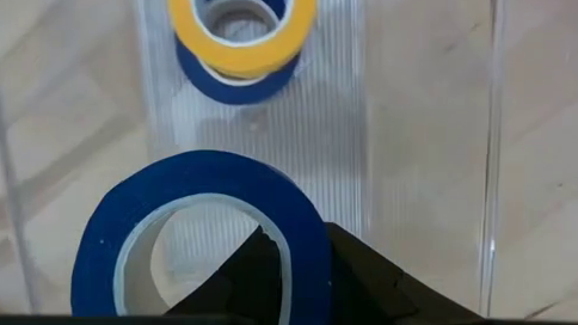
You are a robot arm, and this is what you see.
Could you estimate how far the blue tape roll at [198, 257] is from the camera? In cm, please. 23 cm.
How far does the surface at [447, 139] lie from the point of view of this shot? In cm, please. 23 cm.
Which is farther out, the surface at [573, 207] or the surface at [206, 29]? The surface at [573, 207].
